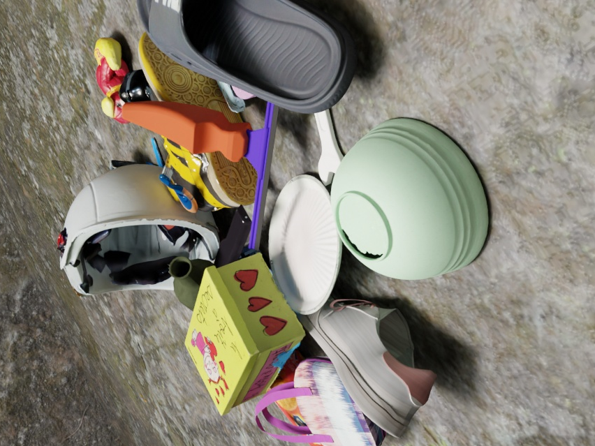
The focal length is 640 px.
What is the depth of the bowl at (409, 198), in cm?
57.1
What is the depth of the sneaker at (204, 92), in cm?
81.0
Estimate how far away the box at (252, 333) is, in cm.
80.4
